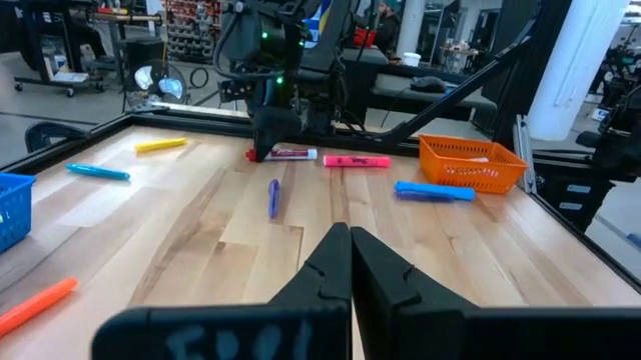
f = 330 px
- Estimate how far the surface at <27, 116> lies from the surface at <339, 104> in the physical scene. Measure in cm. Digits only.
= 324.2
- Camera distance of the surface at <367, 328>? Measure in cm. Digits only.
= 8.0
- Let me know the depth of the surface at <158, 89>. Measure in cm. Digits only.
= 282.2
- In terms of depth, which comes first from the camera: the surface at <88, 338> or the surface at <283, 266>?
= surface at <88, 338>
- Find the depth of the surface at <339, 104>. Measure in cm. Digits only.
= 61.1
